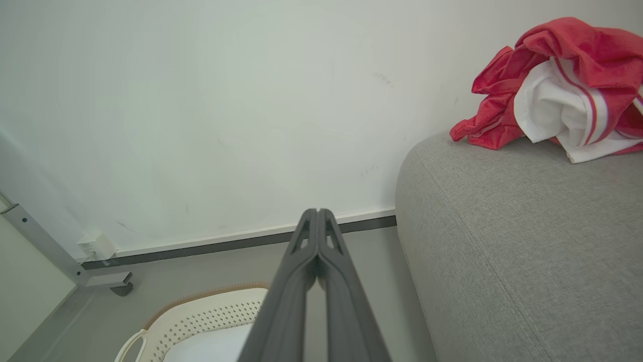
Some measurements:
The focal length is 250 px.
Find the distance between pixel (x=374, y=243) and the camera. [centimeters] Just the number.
73.0
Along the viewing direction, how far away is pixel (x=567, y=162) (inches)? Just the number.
10.7
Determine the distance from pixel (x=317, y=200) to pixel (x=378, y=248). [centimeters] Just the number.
22.5
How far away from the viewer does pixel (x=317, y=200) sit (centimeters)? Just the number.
73.0
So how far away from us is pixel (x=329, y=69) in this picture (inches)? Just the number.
20.9
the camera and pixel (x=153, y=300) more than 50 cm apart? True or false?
True
